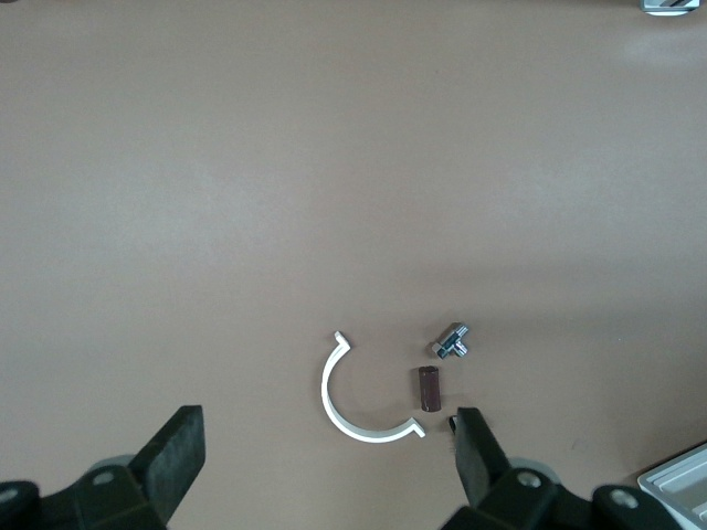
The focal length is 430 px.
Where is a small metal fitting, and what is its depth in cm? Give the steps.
Pixel: (450, 342)
Opposite edges: (439, 357), (469, 329)
Apparent span = sqrt((469 - 439)^2 + (357 - 329)^2) = 41 px
Physical span ≈ 6.0 cm
Depth = focal length * physical span / apparent span = 430 * 6.0 / 41 = 62.9 cm
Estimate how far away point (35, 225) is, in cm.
60.7
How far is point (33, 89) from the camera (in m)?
0.592
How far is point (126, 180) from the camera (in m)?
0.607
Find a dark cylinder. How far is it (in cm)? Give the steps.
Pixel: (431, 400)
Opposite edges: (428, 367), (431, 411)
Apparent span = sqrt((431 - 428)^2 + (411 - 367)^2) = 44 px
Physical span ≈ 6.6 cm
Depth = focal length * physical span / apparent span = 430 * 6.6 / 44 = 64.5 cm
